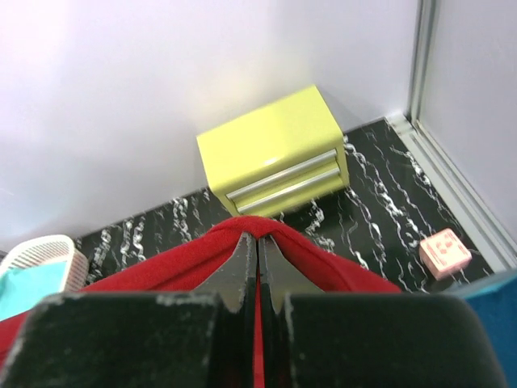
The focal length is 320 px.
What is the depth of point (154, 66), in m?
0.566
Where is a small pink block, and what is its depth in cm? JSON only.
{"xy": [444, 254], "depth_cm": 54.4}
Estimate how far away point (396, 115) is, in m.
0.811
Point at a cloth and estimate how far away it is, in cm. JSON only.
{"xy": [24, 286], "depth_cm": 82.0}
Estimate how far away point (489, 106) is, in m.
0.540
